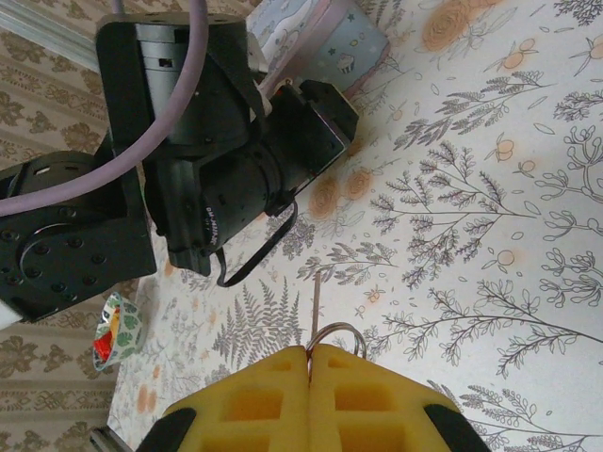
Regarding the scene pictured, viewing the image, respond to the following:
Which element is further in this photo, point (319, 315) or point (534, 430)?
point (319, 315)

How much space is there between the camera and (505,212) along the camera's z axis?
0.703ft

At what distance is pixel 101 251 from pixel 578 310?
0.754 feet

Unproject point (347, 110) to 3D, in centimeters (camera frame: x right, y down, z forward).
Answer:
(3.5, -9.5, 30.3)

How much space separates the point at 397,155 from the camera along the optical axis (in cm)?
29.0

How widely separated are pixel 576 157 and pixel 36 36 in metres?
0.908

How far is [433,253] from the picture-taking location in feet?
0.796

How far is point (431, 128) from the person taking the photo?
0.892 ft

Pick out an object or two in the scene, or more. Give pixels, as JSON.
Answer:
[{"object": "key", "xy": [316, 306]}]

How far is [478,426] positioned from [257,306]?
0.235 metres

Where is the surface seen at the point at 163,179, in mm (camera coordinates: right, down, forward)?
(-73, -24, 189)

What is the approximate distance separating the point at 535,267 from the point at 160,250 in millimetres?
598

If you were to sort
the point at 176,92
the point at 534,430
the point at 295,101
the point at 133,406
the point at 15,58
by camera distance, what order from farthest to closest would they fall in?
the point at 15,58
the point at 133,406
the point at 295,101
the point at 534,430
the point at 176,92

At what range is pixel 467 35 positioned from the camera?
268mm

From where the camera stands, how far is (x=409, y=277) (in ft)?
0.828

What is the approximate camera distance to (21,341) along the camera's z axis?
639 mm

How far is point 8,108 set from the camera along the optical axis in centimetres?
67.7

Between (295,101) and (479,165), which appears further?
(295,101)
